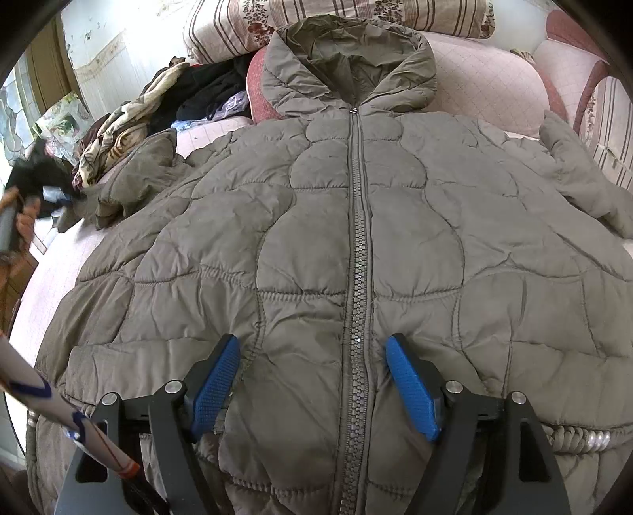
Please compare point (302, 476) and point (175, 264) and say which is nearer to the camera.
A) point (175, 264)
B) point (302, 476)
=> B
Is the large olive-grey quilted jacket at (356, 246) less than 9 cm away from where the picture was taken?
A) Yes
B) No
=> B
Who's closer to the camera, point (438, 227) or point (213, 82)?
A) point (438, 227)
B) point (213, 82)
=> A
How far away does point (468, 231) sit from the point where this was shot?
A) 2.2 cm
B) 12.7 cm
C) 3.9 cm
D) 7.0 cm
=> B
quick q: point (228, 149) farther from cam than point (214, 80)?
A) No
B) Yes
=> A
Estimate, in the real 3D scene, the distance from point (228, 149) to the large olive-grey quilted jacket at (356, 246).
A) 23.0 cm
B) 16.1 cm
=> A
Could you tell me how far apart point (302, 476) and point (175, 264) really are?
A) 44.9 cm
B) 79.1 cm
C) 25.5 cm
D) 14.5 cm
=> D
